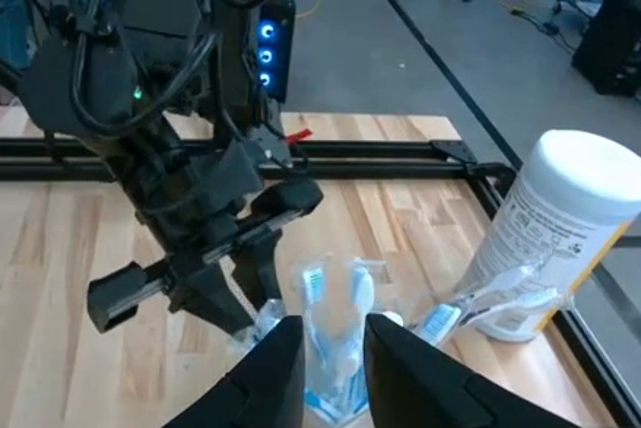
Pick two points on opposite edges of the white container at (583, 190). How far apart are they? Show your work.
Physical span ~ 9.9 cm
Edge pixels: (509, 195), (608, 251)
Span in pixels = sqrt((608 - 509)**2 + (251 - 195)**2) = 114 px
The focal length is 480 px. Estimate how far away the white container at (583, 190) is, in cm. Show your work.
Depth = focal length * physical span / span in pixels = 480 * 9.9 / 114 = 41.7 cm
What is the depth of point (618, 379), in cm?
50.2
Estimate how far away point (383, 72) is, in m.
2.915
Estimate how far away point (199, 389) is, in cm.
45.7
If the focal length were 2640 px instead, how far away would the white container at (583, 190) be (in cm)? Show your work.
Depth = focal length * physical span / span in pixels = 2640 * 9.9 / 114 = 229.3 cm
